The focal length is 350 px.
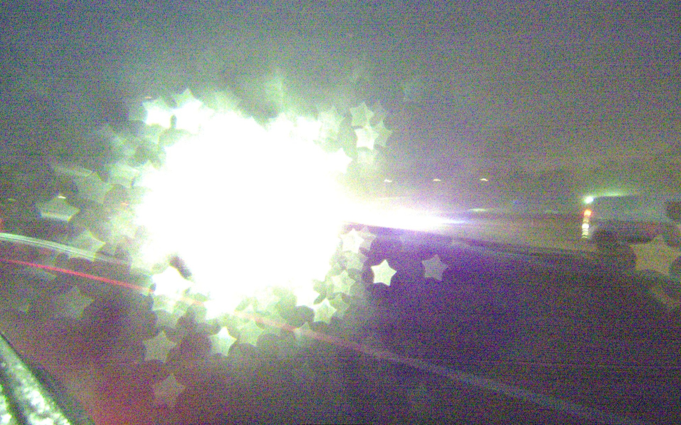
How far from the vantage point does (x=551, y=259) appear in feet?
23.1

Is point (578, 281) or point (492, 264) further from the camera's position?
point (492, 264)

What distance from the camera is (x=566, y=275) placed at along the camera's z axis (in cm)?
706

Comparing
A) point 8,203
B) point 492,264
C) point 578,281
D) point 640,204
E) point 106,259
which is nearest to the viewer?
point 578,281

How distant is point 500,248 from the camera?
8.63m

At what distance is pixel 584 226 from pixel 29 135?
55797 millimetres

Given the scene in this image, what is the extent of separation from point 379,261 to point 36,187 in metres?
56.3

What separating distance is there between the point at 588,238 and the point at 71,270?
15247 millimetres

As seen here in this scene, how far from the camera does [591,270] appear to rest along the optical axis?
249 inches

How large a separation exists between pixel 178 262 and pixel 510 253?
8.74 m

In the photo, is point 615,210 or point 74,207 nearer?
point 615,210

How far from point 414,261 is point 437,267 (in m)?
0.93

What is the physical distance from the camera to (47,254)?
41.0ft

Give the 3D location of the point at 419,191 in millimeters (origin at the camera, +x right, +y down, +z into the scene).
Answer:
(15756, -3690, 66444)

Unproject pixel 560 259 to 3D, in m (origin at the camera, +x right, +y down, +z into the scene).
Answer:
(4.55, 0.95, 7.14)

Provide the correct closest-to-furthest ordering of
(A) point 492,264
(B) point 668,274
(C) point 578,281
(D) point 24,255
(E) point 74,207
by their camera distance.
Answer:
(B) point 668,274 → (C) point 578,281 → (A) point 492,264 → (D) point 24,255 → (E) point 74,207

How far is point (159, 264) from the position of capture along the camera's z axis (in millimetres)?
9625

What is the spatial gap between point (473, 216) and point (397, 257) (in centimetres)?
2558

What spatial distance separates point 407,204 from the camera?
6584 cm

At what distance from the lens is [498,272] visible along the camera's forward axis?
7799 mm

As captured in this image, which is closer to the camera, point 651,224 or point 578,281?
point 578,281

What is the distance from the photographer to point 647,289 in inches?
223

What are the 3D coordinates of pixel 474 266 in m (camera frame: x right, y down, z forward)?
(3.47, 1.34, 8.85)
